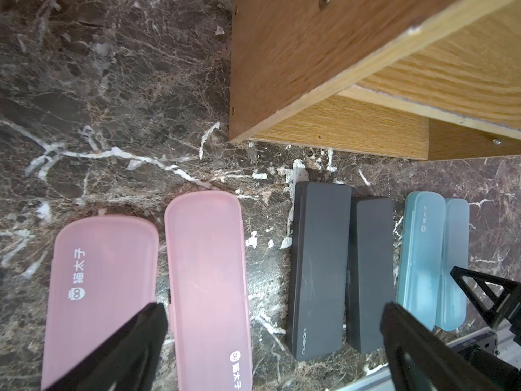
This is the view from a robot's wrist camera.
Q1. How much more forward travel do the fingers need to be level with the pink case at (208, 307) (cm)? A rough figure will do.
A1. Approx. 9 cm.

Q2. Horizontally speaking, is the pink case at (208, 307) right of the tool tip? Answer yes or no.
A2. No.

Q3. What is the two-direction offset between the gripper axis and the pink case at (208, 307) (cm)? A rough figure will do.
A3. 6 cm to the left and 12 cm down.

